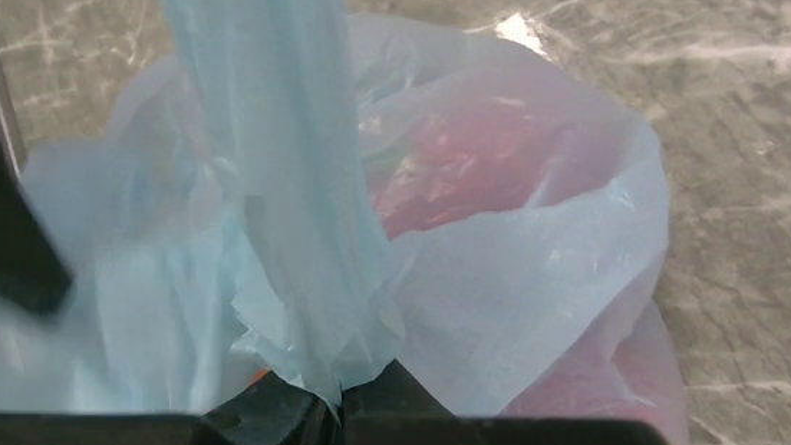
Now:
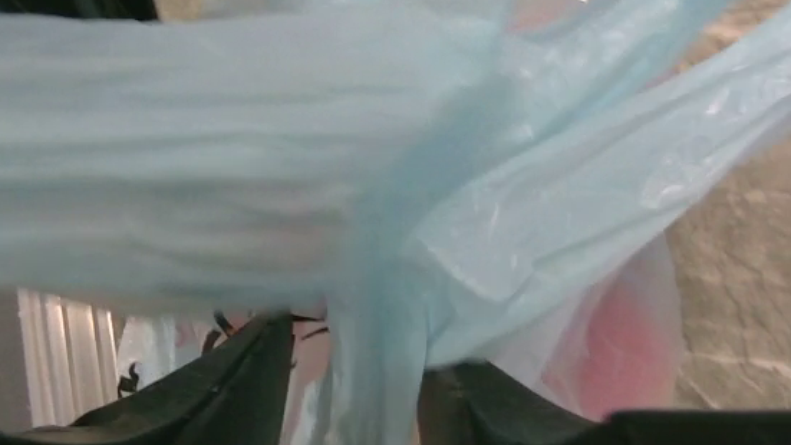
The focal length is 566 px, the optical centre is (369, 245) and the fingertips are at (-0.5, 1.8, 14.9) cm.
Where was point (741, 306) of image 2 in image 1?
[726, 328]
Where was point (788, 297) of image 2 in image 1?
[771, 311]
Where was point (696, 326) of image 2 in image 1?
[686, 357]
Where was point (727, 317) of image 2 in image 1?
[714, 343]
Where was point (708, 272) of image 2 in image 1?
[683, 299]
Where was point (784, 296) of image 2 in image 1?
[766, 311]
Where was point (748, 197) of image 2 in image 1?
[706, 216]
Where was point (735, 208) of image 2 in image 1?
[696, 229]
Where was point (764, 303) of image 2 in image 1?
[748, 321]
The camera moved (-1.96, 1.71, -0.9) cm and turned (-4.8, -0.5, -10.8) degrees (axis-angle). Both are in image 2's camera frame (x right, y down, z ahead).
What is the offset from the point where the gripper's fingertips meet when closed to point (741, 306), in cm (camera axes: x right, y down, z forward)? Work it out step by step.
In image 1: (726, 328)
Lens distortion: small
Corrected for the turn = (726, 328) rotated by (4.8, 0.5, 10.8) degrees = (711, 346)
Parallax in y = 346 - 306 = 40 px
Pixels from centre = 346 - 245 = 101 px
Depth = (focal length * move down - pixels from centre * move ahead) / parallax = (566 * 1.71 - 101 * (-0.9)) / 40 = (967.86 - (-90.9)) / 40 = 1058.76 / 40 = 26.5 cm
Right of the camera ~ 17.6 cm
Down from the camera ~ 2.9 cm
From the fingertips = (right, down, depth) - fingertips = (17.6, 2.9, 26.5) - (-0.5, 1.8, 14.9) = (18.1, 1.1, 11.6) cm
Would closing now pinch that exact spot? no
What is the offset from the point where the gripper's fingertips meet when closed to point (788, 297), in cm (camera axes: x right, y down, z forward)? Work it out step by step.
In image 1: (771, 311)
Lens distortion: small
Corrected for the turn = (771, 311) rotated by (4.8, 0.5, 10.8) degrees = (759, 338)
Parallax in y = 338 - 297 = 41 px
Pixels from centre = 338 - 245 = 93 px
Depth = (focal length * move down - pixels from centre * move ahead) / parallax = (566 * 1.71 - 93 * (-0.9)) / 41 = (967.86 - (-83.7)) / 41 = 1051.56 / 41 = 25.6 cm
Right of the camera ~ 19.2 cm
Down from the camera ~ 2.4 cm
From the fingertips = (right, down, depth) - fingertips = (19.2, 2.4, 25.6) - (-0.5, 1.8, 14.9) = (19.7, 0.6, 10.7) cm
Would closing now pinch that exact spot? no
